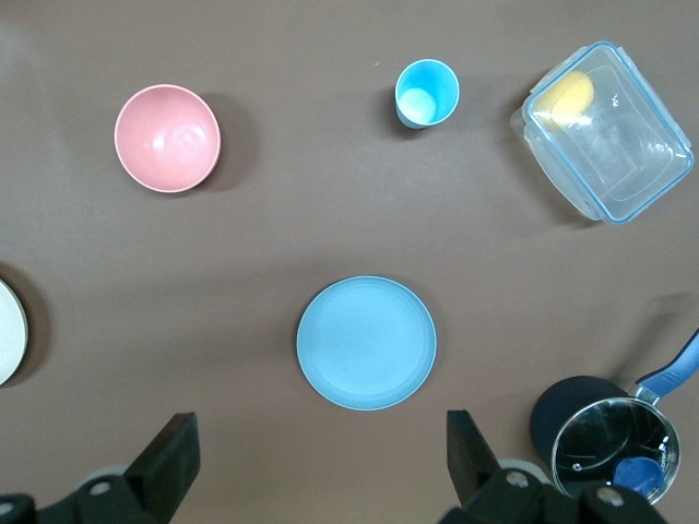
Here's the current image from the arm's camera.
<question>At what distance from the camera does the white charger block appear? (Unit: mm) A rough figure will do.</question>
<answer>not in view</answer>
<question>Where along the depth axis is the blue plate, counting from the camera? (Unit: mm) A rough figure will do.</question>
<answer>621</answer>
